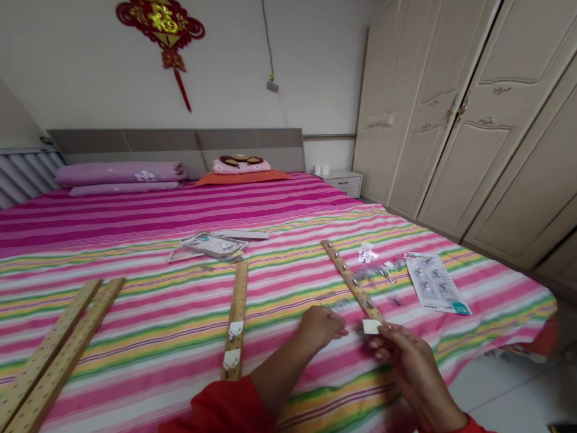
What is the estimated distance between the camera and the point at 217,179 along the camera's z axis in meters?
1.626

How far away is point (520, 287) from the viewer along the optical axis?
1.476 feet

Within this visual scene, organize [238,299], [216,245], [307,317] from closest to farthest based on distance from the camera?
[307,317]
[238,299]
[216,245]

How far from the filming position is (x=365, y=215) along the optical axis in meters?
0.887

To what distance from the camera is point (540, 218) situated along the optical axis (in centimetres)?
88.8

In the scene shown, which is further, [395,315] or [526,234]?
[526,234]

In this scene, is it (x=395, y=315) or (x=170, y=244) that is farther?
(x=170, y=244)

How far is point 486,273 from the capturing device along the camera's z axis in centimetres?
49.5

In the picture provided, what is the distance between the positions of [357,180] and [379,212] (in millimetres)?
1510

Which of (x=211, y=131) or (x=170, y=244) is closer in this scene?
(x=170, y=244)

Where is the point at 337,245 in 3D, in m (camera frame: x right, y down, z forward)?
(0.171, 0.132, 0.647)

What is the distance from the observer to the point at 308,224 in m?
0.826

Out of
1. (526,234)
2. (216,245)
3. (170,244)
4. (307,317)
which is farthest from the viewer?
(526,234)

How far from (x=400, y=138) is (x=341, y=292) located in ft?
6.148

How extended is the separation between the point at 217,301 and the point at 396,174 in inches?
78.60

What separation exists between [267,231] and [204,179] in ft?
3.626

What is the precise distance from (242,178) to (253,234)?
1044mm

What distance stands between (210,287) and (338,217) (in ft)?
1.978

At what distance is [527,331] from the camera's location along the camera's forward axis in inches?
17.29

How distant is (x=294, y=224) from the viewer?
2.787 ft

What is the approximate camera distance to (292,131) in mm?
1891

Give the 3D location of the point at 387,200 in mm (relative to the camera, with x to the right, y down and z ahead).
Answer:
(1113, -231, 2046)

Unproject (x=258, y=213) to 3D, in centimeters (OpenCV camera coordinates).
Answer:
(-15.4, -2.0, 103.7)
